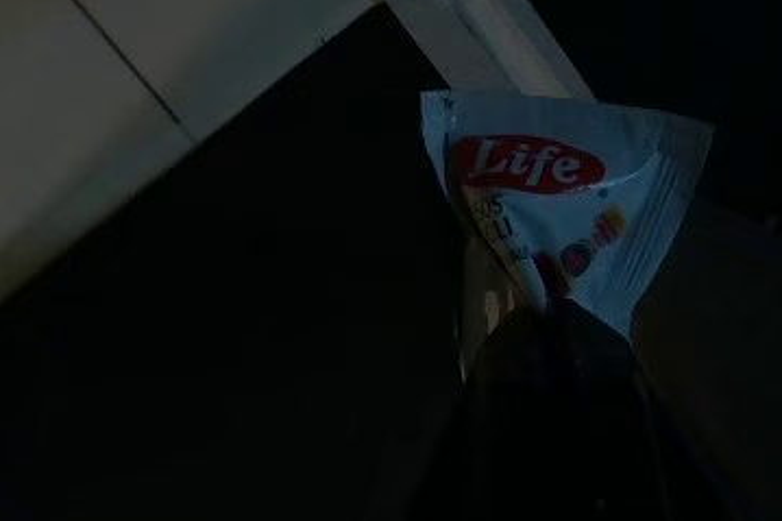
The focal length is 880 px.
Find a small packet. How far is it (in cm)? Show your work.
Position in the image: (576, 188)
Edge pixels: (428, 147), (674, 234)
Apparent span = √((674 - 428)² + (234 - 147)²) = 261 px
True span ≈ 3.7 cm
Depth = focal length · true span / apparent span = 880 · 3.7 / 261 = 12.5 cm
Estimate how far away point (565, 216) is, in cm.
11.6
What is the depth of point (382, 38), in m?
0.53
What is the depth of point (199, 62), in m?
0.53
